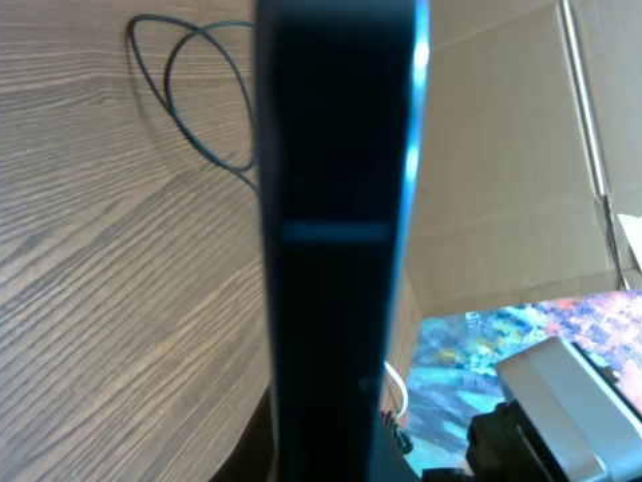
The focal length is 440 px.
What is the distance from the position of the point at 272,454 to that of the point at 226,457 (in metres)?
0.394

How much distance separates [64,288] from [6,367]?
0.205 ft

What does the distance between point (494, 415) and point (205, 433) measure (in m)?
0.292

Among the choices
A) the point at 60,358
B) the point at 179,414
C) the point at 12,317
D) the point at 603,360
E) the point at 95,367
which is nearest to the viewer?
the point at 12,317

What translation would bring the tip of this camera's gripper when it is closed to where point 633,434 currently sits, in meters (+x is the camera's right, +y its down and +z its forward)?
(0.080, 0.016, 0.014)

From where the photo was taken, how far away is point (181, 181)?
0.437 m

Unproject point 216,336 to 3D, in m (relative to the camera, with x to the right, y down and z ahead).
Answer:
(-0.104, 0.095, 0.432)

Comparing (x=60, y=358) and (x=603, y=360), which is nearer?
(x=60, y=358)

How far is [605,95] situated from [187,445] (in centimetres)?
91.5

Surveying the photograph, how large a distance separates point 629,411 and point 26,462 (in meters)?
0.314

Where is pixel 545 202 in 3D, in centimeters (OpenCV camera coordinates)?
(47.5, -8.1, 91.2)

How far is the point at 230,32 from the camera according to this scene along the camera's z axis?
0.586m

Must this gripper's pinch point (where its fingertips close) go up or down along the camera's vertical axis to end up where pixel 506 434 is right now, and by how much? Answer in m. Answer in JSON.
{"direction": "down", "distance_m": 0.044}

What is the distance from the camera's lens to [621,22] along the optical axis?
30.63 inches

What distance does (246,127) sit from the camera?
565mm

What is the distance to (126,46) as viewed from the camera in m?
0.413

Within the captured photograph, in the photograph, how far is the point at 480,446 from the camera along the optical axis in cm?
17.7

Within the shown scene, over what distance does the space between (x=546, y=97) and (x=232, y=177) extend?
67.9cm

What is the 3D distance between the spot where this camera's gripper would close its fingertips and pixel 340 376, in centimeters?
4.4

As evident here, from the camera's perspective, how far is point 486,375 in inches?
43.61

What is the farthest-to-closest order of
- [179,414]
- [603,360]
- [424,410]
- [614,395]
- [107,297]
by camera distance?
1. [424,410]
2. [603,360]
3. [179,414]
4. [107,297]
5. [614,395]

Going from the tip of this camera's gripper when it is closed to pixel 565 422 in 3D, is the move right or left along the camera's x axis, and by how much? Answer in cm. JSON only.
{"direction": "right", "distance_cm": 6.7}

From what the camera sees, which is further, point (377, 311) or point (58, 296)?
point (58, 296)

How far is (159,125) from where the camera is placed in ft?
1.408

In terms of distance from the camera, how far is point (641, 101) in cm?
80.2

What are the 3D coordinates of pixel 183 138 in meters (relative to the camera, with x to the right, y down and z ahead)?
(-0.143, -0.107, 0.456)
